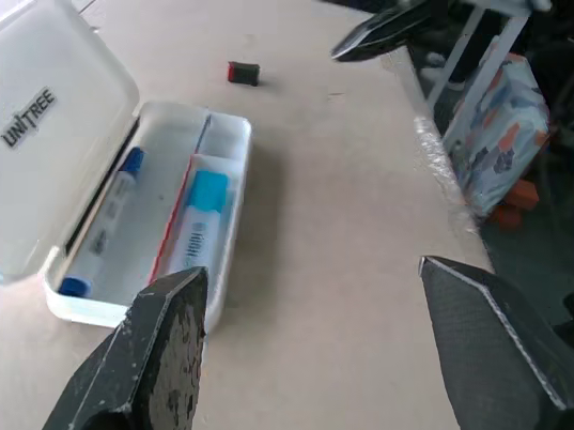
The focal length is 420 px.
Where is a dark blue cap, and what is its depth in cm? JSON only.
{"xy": [208, 187], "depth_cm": 26.2}
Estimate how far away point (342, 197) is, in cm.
30.3
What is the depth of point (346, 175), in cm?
32.3
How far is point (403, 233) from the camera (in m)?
0.289
